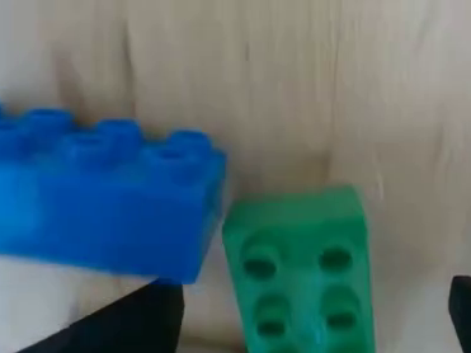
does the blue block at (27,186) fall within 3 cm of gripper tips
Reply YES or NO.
NO
